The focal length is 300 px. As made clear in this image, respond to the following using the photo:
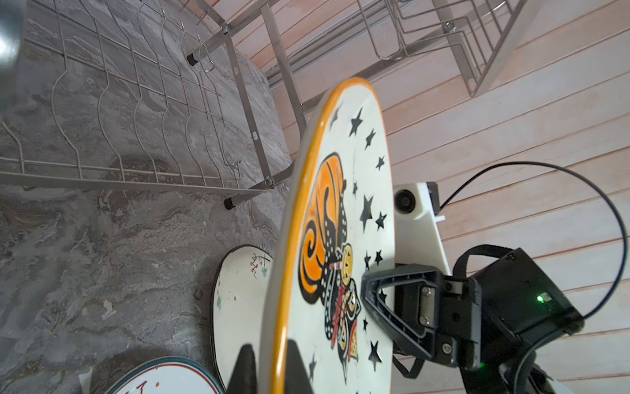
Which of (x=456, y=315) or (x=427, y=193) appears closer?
(x=456, y=315)

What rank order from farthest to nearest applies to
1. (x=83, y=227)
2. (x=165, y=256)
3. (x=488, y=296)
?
(x=488, y=296), (x=165, y=256), (x=83, y=227)

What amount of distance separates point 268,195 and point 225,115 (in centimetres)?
15.6

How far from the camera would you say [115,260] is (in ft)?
0.78

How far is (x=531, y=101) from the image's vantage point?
657 millimetres

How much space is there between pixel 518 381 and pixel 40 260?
1.348 feet

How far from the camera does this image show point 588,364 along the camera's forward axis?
2.062 feet

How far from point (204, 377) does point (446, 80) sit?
2.291ft

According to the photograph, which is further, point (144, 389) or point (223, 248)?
point (223, 248)

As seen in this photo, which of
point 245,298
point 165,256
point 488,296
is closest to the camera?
point 165,256

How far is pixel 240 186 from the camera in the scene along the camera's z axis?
46.0cm

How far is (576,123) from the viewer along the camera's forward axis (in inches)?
25.15

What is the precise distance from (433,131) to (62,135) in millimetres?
676

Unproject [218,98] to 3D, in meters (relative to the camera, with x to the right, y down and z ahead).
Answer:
(-0.164, -0.155, 0.475)

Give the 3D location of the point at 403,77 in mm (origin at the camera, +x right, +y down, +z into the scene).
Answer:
(198, -259, 716)

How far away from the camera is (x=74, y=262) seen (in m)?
0.20

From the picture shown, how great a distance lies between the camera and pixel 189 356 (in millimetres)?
281

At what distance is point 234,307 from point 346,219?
0.25 metres

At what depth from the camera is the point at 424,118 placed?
70.5 cm

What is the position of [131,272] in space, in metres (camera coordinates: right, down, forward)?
(-0.166, 0.063, 0.247)

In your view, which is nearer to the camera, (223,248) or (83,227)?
(83,227)

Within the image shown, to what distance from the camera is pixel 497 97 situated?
67.1 cm

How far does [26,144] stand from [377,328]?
0.29 metres
